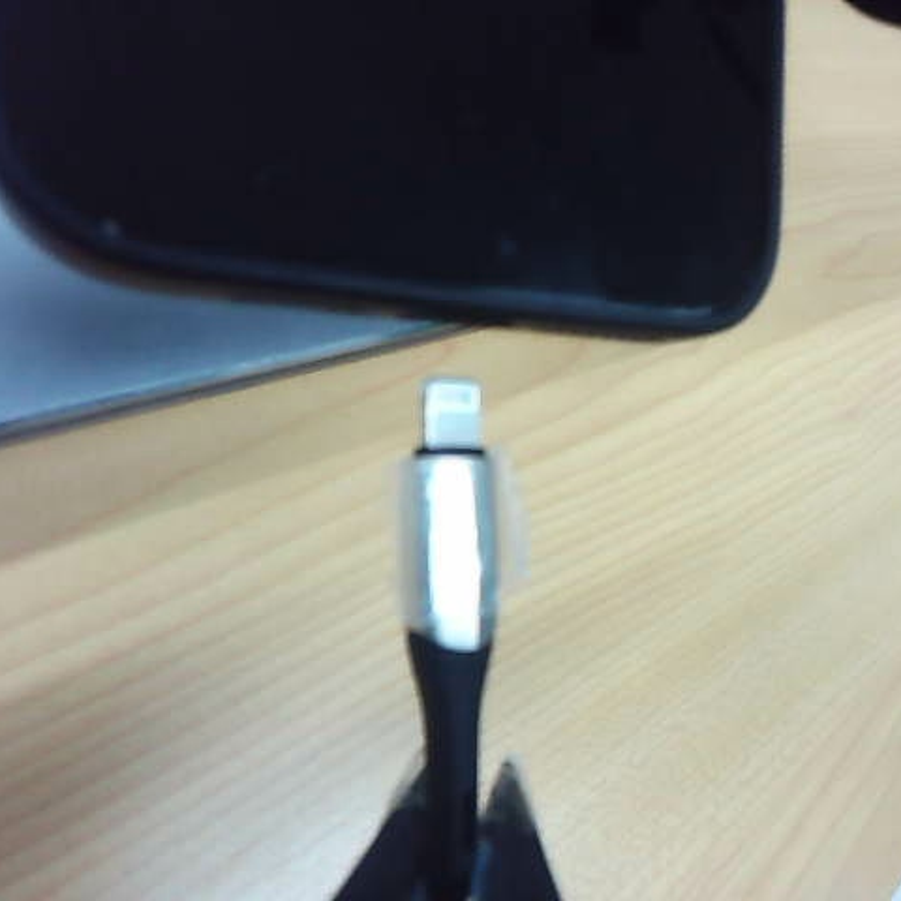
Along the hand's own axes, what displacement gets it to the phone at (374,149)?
left: 0.6 centimetres, up: 6.6 centimetres and forward: 1.3 centimetres
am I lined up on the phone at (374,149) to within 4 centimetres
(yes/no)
no
